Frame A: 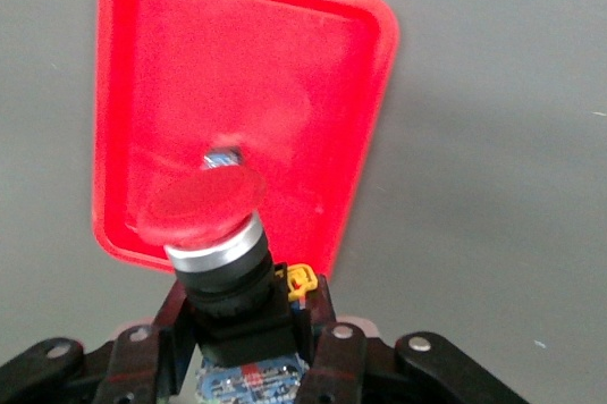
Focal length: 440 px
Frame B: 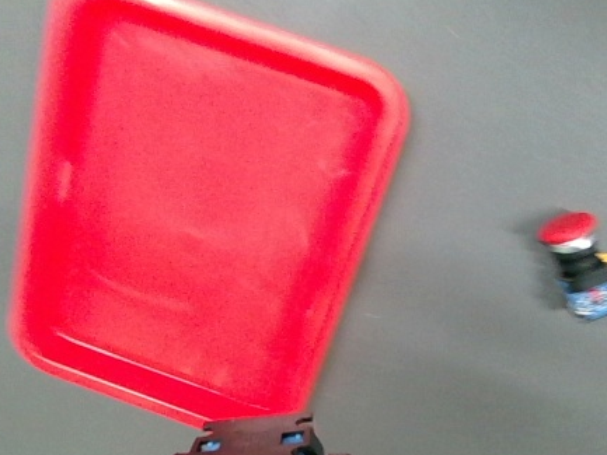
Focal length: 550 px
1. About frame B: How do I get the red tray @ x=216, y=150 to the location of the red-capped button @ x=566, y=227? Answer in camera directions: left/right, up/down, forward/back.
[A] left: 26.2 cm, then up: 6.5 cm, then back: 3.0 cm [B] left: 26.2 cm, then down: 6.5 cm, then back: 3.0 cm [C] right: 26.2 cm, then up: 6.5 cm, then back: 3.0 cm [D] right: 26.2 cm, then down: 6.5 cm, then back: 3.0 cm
D
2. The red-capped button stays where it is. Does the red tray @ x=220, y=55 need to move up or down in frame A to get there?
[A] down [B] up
A
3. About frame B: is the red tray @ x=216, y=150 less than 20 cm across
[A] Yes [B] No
B
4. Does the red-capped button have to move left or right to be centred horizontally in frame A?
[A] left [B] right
B
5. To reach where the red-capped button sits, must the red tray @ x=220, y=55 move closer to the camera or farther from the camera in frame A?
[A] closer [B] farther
A
